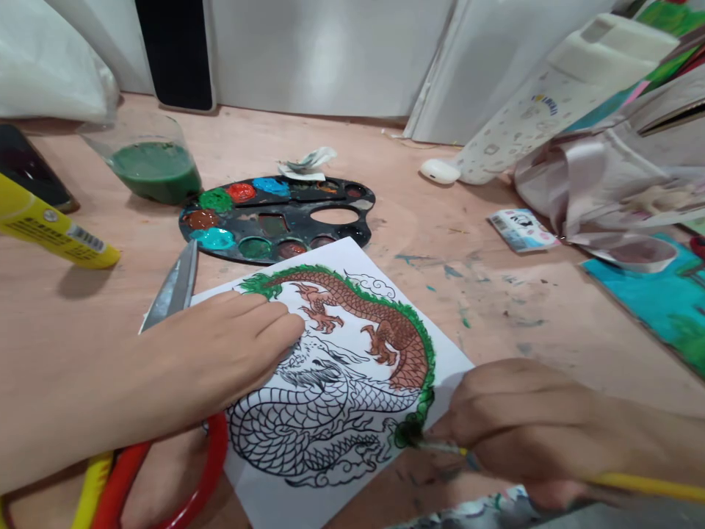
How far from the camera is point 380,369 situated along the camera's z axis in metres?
0.192

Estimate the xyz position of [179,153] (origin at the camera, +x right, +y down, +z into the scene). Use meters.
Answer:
(-0.138, -0.117, 0.162)

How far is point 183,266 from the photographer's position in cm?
16.8

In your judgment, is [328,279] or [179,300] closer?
[179,300]

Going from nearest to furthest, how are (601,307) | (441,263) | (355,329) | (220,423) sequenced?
(220,423)
(355,329)
(441,263)
(601,307)

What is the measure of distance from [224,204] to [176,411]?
0.216 meters

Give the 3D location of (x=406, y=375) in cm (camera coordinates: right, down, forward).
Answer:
(4.1, 11.8, 19.8)

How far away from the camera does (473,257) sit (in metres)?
0.301

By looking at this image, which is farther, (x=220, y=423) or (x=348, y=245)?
(x=348, y=245)

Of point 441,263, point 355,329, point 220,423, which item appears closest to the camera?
point 220,423

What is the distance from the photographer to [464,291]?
26.8 centimetres

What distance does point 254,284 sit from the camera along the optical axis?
190 mm

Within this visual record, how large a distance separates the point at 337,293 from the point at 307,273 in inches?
1.41

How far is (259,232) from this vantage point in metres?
0.214

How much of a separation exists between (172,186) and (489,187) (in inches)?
16.93

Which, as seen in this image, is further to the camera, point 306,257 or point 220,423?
point 306,257

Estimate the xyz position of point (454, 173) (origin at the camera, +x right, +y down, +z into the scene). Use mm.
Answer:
(138, -170, 357)

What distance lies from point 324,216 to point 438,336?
19.1 centimetres

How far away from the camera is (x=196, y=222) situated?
19.6cm

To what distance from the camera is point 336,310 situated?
20.5 centimetres

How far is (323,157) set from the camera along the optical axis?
0.870 ft

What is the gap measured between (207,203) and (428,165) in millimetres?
305

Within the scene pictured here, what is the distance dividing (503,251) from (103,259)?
16.29 inches
